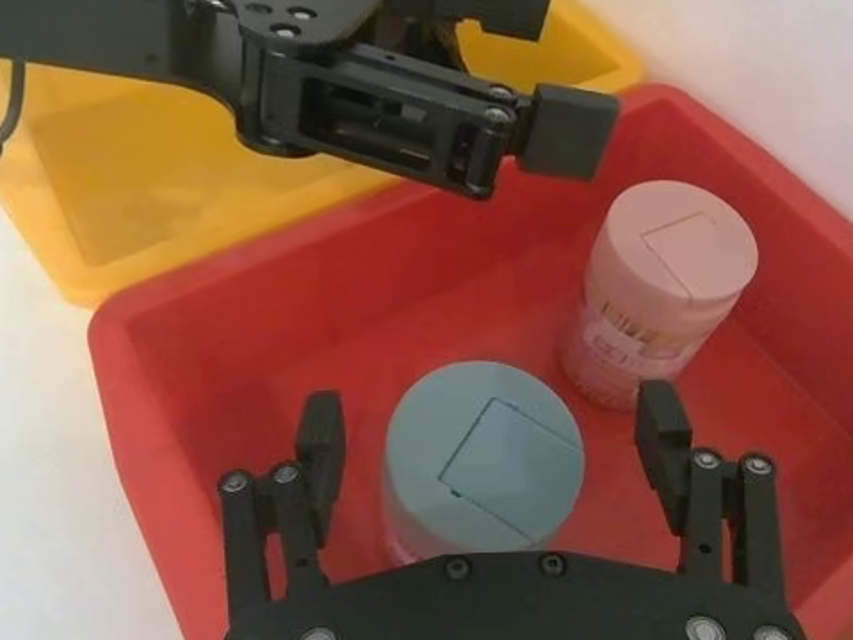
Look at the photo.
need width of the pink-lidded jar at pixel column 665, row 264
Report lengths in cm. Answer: 4.8
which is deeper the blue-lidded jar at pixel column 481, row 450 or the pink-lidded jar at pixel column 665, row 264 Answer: pink-lidded jar
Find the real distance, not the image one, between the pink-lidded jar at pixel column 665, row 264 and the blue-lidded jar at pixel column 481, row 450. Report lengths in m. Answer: 0.087
